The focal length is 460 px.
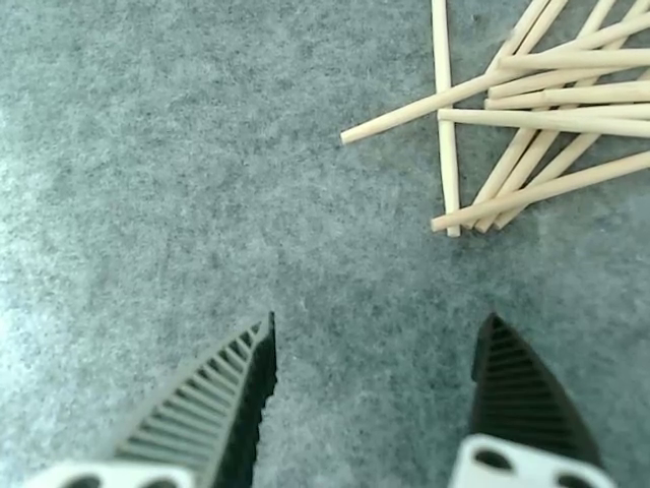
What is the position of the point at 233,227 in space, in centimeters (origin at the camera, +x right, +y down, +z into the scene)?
(-2.8, -0.4, 15.3)

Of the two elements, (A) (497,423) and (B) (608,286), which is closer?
(A) (497,423)

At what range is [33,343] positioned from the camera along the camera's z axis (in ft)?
0.50

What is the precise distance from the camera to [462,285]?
0.14m

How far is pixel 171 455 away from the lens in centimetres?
7.8

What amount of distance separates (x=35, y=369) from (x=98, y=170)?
0.07 meters

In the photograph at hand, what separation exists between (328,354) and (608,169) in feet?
0.33

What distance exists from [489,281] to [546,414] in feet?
0.19

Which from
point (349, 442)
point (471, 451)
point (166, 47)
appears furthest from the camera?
point (166, 47)

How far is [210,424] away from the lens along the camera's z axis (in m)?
0.09

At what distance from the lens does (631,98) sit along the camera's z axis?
0.14 m

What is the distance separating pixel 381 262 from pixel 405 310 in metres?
0.02

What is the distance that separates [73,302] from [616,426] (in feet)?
0.55

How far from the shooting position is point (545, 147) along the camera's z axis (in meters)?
0.14

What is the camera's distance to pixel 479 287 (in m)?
0.14

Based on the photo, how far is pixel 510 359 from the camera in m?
0.10

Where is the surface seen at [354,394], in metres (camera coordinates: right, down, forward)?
(0.011, 0.045, 0.135)

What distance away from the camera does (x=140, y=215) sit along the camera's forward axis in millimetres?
158

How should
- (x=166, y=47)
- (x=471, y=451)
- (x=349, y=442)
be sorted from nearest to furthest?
(x=471, y=451), (x=349, y=442), (x=166, y=47)

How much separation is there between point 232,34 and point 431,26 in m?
0.07

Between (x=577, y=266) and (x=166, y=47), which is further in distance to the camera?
(x=166, y=47)

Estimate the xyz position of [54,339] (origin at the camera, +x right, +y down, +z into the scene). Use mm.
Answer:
(-85, 32, 151)

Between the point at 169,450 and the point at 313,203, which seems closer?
the point at 169,450
